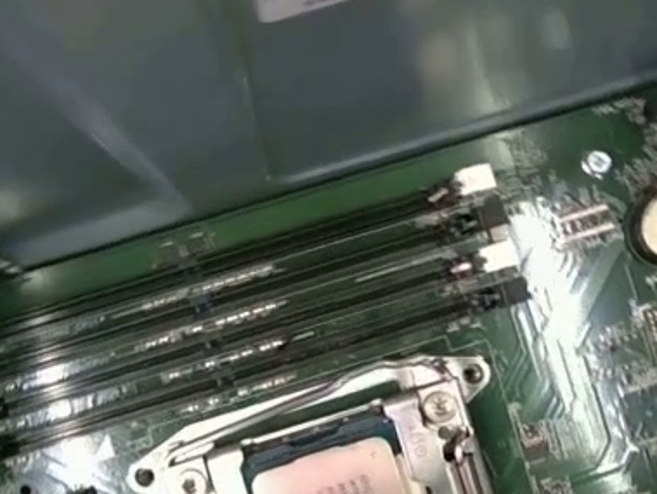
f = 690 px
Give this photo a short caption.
Inside view of a computer motherboard
From this vantage point, how far off is the spot at x=75, y=493 (cm)? Roughly is fine.
Around 18 cm
From the camera, how far is the spot at x=382, y=87 (cm)? Roughly is fine.
Around 14 cm
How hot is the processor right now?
Can't tell from the photo.
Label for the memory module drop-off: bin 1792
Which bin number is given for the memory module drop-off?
The memory module drop-off is bin 1792.
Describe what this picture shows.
A green circuit board with a processor held in a metal socket frame, a row of long dark slots beside it, and a grey panel behind.
